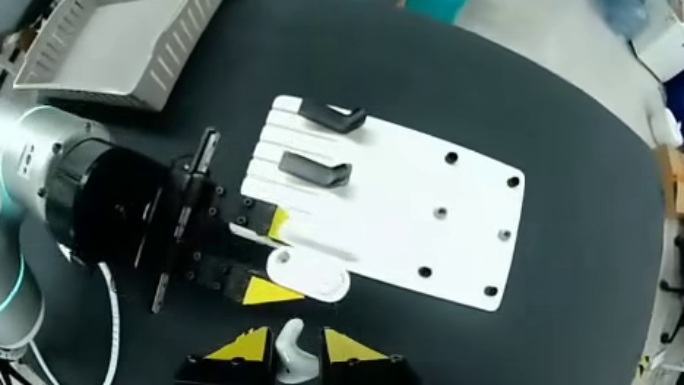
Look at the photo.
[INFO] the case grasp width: 0.026 meters
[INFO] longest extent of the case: 0.049 meters
